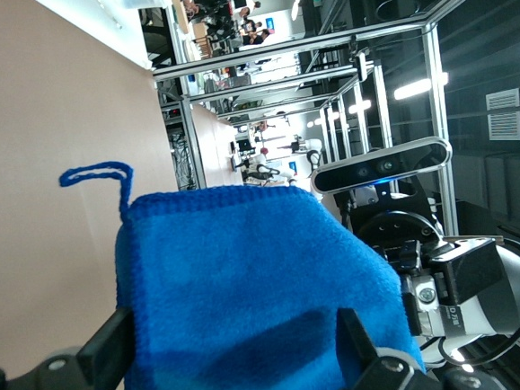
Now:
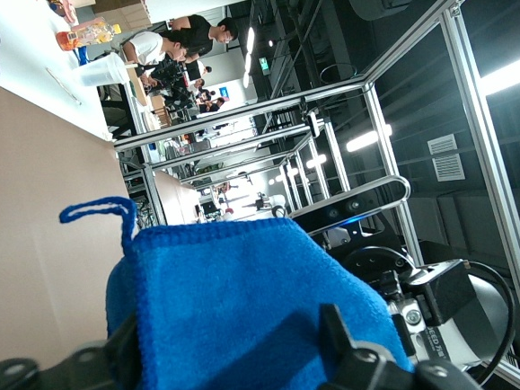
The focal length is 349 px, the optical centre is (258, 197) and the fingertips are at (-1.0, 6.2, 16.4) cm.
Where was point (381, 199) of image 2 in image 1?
[417, 161]
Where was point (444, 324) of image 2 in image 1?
[461, 303]
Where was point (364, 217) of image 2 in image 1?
[396, 179]
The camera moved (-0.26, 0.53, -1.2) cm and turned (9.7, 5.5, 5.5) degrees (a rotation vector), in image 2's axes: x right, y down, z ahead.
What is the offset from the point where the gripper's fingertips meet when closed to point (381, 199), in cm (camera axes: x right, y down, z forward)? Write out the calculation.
In image 1: (417, 161)
Lens distortion: small
Without the rotation = (417, 161) rotated by (-9.7, -5.5, -5.5) degrees = (376, 208)
Shift in y = 208 − 199 = 9 px, too small to triangulate
Estimated depth ≈ 26.3 cm
Right of the camera = (x − centre x) × depth ÷ focal length = (381 − 258) × 26.3 ÷ 349 = 9.3 cm
Down from the camera = (y − centre y) × depth ÷ focal length = (199 − 197) × 26.3 ÷ 349 = 0.2 cm
From the fingertips = (right, down, depth) − fingertips = (9.3, 0.2, 26.3) − (-1.0, 6.2, 16.4) = (10.3, -6.0, 9.9) cm
Between the fingers? no
